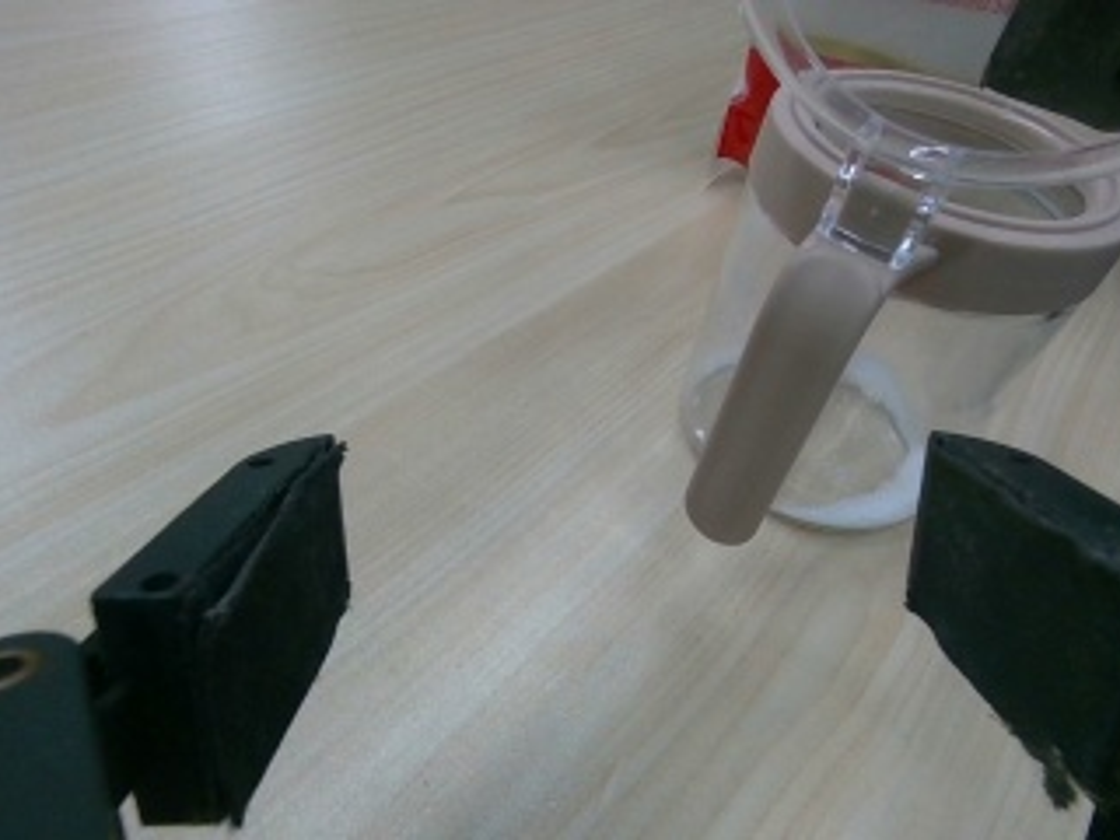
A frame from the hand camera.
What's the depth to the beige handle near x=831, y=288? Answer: Estimated at 13.2 centimetres.
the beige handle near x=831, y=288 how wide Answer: About 1.7 centimetres across.
